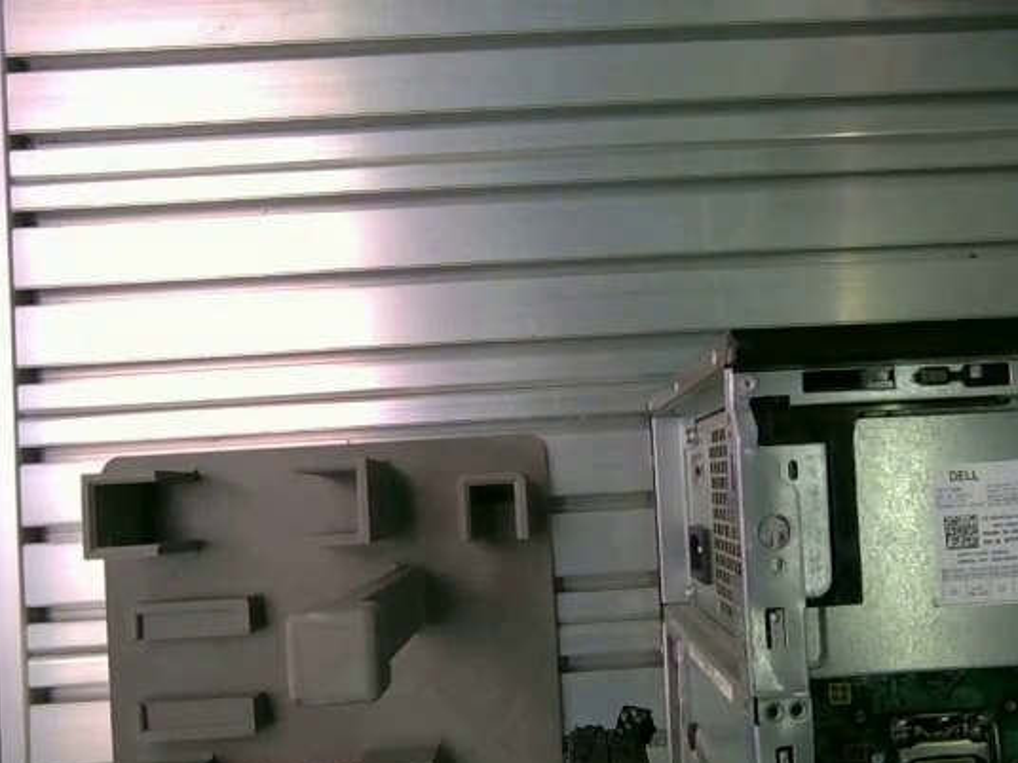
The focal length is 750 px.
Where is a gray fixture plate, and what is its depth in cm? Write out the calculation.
Pixel: (471, 691)
Edge pixels: (111, 671), (555, 647)
Size in the image = sqrt((555 - 111)**2 + (671 - 647)**2) = 445 px
Actual size ~ 21.6 cm
Distance from the camera = focal length * actual size / size in the image = 750 * 21.6 / 445 = 36.4 cm
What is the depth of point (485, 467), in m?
0.371
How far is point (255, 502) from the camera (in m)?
0.366
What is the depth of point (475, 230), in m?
0.379
